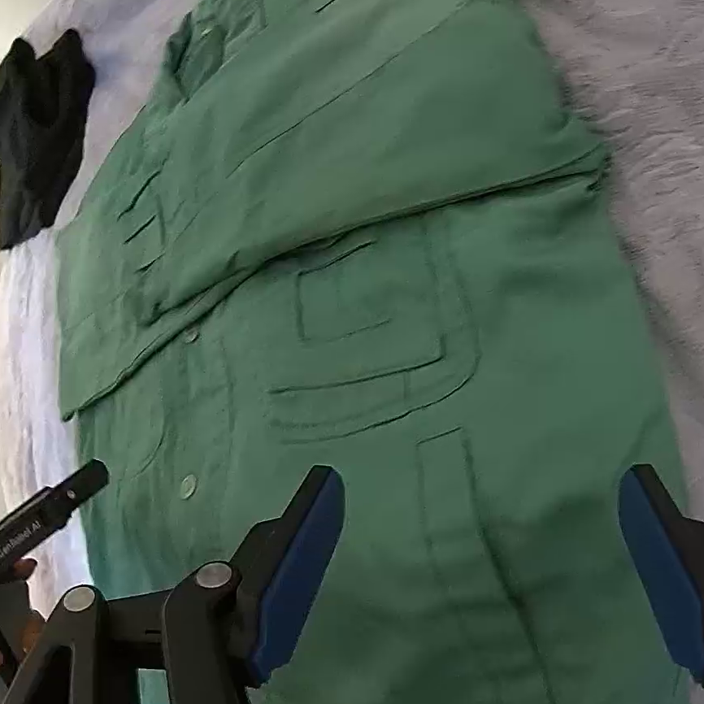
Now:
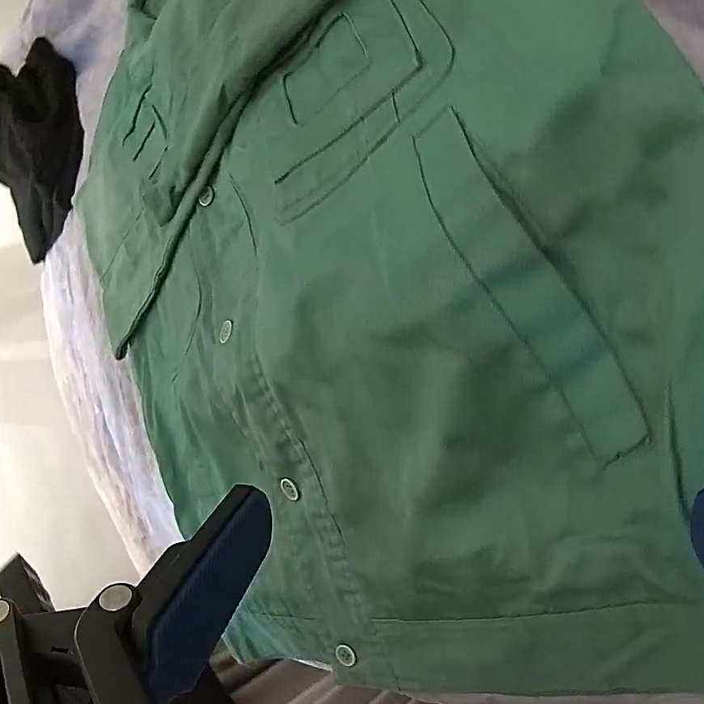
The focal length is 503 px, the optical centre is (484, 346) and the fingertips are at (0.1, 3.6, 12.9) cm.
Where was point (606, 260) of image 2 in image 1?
[562, 617]
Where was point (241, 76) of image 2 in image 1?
[256, 254]
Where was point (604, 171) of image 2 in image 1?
[585, 558]
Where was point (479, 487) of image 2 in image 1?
out of view
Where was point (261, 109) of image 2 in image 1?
[267, 294]
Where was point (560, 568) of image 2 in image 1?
out of view
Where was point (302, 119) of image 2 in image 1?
[310, 338]
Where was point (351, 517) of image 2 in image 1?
[283, 694]
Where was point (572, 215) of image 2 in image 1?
[545, 580]
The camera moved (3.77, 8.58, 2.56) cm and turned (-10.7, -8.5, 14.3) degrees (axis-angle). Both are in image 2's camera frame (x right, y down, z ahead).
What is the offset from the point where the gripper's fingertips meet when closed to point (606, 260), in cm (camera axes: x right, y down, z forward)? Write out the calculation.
Same point in image 1: (562, 617)
Lens distortion: too large to triangulate
Depth by eye: about 15.2 cm
Right of the camera: about 3.8 cm
Down from the camera: about -2.7 cm
Offset = (right, down, depth) - fingertips = (3.8, -2.7, 15.2) - (0.1, 3.6, 12.9) = (3.7, -6.3, 2.3) cm
Between the fingers? no
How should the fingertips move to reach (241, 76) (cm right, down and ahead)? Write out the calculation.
Same point in image 1: (256, 254)
Lens distortion: too large to triangulate
Depth by eye: about 23.6 cm
Right of the camera: about -14.1 cm
Down from the camera: about -15.7 cm
Offset = (right, down, depth) - fingertips = (-14.1, -15.7, 23.6) - (0.1, 3.6, 12.9) = (-14.2, -19.3, 10.7) cm
Between the fingers? no
